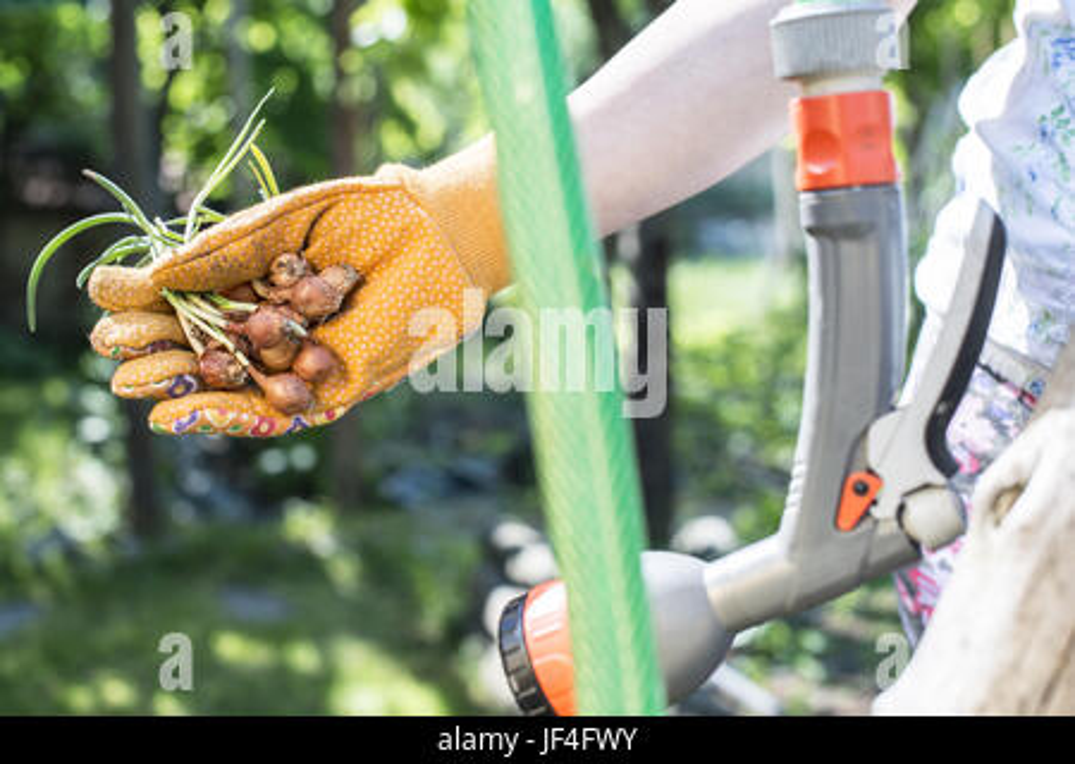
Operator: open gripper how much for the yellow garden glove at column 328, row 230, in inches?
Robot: About 4.2 in, judging by the image.
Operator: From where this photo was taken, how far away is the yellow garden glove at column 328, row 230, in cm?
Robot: The camera is 97.4 cm from the yellow garden glove at column 328, row 230.
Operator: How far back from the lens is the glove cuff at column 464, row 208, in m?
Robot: The depth is 0.956 m.
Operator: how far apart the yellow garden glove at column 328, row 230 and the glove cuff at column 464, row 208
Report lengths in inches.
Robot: About 2.8 in, straight-line.
